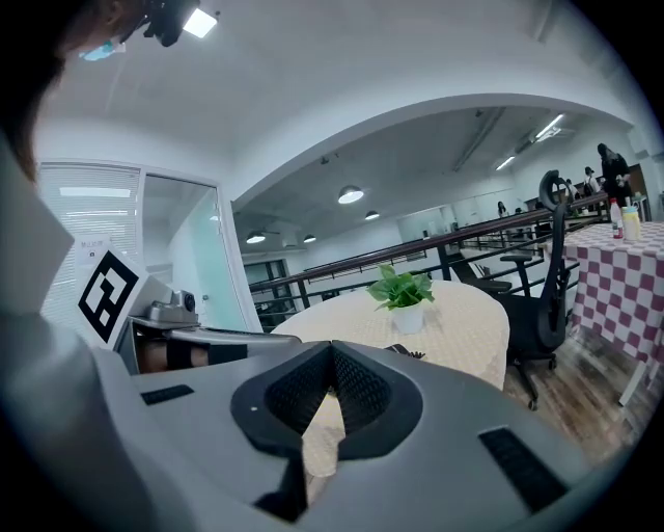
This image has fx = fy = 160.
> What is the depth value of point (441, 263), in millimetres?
1073 mm
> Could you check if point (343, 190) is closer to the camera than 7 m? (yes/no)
yes
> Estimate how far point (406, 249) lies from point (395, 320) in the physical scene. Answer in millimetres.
858 mm
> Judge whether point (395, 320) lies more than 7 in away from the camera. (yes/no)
yes
